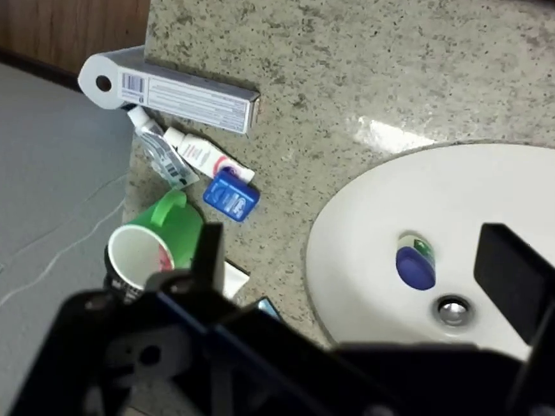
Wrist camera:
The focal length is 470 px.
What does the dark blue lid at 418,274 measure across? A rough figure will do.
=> The dark blue lid at 418,274 measures 3 cm across.
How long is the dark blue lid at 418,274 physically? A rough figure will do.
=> In real life, the dark blue lid at 418,274 is about 5 cm long.
